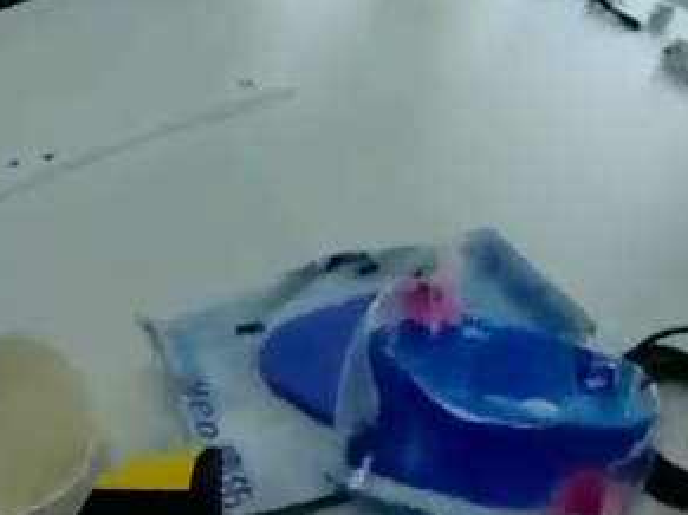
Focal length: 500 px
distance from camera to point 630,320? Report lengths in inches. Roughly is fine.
11

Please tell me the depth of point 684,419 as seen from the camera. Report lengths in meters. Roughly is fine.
0.22

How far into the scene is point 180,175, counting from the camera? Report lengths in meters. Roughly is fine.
0.35

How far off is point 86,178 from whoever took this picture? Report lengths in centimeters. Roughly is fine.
34

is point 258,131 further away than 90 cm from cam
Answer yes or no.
no

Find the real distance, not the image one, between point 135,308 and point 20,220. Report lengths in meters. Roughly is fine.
0.13

